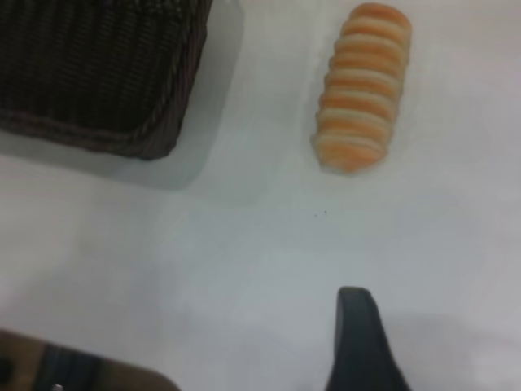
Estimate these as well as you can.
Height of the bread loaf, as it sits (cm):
4
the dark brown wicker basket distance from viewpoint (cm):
45
